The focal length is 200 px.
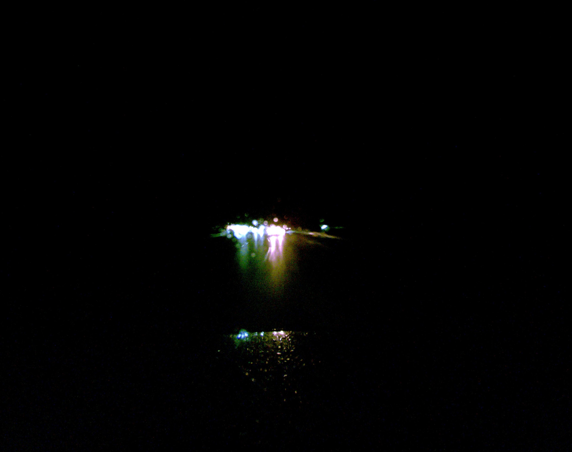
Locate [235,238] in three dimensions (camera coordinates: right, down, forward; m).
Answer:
(-7.98, 1.49, 30.99)

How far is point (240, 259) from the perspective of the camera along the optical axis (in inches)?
413

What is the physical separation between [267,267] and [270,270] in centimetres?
70

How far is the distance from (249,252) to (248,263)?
3955 millimetres

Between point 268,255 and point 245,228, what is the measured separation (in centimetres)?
5888

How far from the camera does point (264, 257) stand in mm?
10978

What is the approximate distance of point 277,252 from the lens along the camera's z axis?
12.6 metres

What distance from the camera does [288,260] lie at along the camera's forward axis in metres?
9.55

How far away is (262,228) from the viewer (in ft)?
181

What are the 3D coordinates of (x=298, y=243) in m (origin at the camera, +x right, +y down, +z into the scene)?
(0.98, 1.33, 18.19)

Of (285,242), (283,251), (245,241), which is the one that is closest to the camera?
(283,251)

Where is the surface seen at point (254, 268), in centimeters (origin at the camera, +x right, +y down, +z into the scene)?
(-130, 164, 812)

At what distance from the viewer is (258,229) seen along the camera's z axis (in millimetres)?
54638

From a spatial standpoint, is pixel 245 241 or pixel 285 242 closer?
pixel 285 242

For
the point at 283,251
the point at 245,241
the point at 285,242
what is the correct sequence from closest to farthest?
the point at 283,251
the point at 285,242
the point at 245,241

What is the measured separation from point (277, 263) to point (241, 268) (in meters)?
1.60

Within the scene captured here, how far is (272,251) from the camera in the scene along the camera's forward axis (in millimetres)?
13150

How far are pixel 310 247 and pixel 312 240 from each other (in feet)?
18.4

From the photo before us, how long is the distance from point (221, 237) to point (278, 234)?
917 cm

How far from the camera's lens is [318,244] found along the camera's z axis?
16186mm

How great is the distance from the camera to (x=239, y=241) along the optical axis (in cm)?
2304
